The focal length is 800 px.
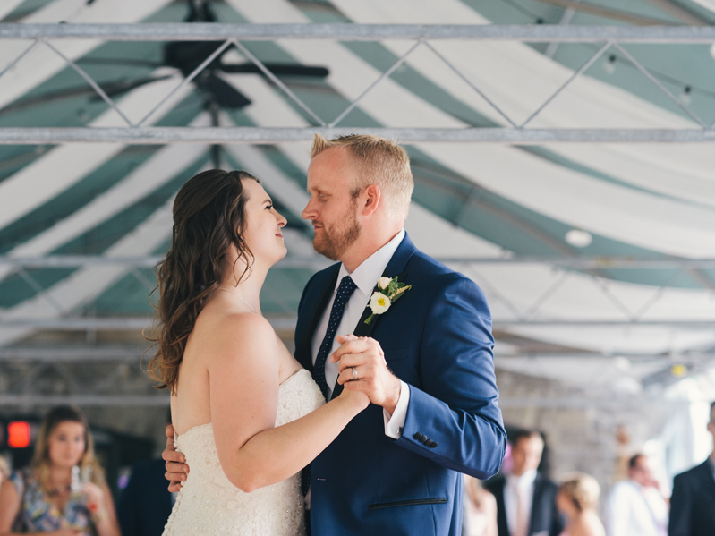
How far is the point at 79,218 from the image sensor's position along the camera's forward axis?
29.8ft

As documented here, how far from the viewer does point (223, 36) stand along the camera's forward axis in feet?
13.0

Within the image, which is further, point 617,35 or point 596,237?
point 596,237

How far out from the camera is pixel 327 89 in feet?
23.4

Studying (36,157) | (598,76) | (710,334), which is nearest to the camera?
(598,76)

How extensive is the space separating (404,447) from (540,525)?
563 centimetres

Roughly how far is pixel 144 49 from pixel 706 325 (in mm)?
6698

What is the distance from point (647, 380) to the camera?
48.3ft

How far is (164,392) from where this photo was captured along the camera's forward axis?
13.2 m

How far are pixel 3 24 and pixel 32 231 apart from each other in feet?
18.5

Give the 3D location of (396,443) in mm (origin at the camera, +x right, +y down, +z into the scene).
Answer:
(81, 362, 1658)

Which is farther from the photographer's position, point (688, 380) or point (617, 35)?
point (688, 380)

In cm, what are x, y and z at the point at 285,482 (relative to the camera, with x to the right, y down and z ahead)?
(-17, 52, 195)

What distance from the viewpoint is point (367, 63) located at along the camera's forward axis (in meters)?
6.29

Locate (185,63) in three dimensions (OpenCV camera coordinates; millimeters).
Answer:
(-1496, -1776, 6963)

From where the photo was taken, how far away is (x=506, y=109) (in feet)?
18.6

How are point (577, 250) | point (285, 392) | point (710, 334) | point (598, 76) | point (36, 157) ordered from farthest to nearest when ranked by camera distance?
point (710, 334), point (577, 250), point (36, 157), point (598, 76), point (285, 392)

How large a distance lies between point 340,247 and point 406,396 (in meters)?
0.58

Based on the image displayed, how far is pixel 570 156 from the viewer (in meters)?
5.89

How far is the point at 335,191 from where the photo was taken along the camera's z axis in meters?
2.06

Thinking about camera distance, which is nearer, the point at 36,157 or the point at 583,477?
the point at 583,477

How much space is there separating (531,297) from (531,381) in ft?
18.5

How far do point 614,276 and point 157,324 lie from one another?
773 centimetres
